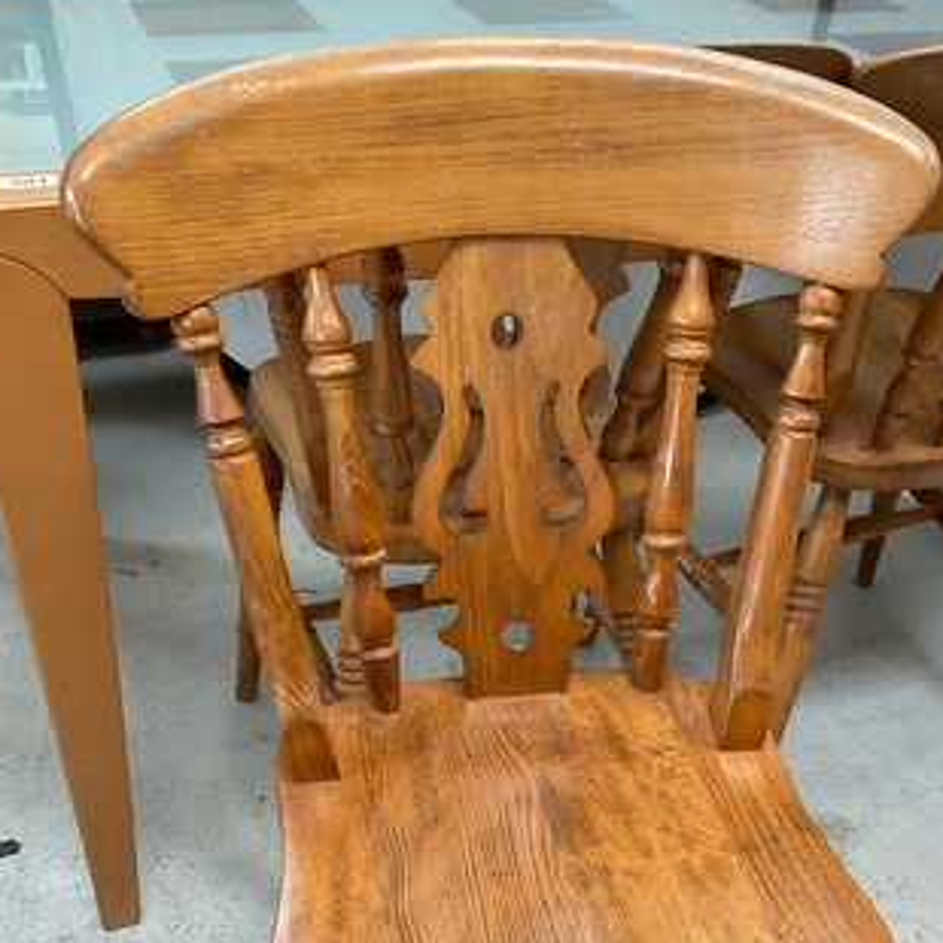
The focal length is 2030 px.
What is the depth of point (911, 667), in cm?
232.3
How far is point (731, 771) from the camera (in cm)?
142.4
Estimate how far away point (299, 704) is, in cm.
137.1
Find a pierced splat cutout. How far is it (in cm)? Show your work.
Location: (515, 460)
Opposite edges: (509, 241), (515, 692)
Size in the image = √((515 − 509)² + (692 − 241)²) = 451 px
Real size ≈ 30.5 cm
Depth = focal length × real size ÷ size in the image = 2030 × 30.5 ÷ 451 = 137.3 cm
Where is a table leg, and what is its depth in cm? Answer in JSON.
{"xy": [50, 542], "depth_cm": 161.3}
